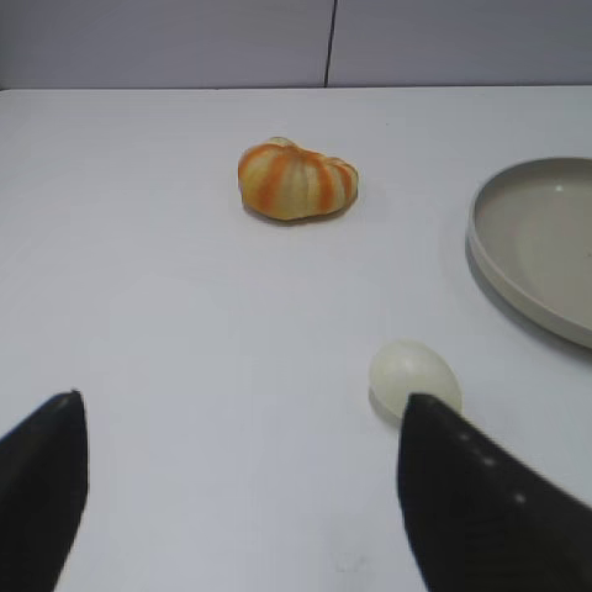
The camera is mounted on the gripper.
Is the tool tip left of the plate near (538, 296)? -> Yep.
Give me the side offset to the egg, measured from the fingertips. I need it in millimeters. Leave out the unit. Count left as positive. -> -108
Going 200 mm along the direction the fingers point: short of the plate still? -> Yep.
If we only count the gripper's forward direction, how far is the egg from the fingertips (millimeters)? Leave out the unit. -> 223
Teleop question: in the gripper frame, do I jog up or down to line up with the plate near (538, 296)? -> down
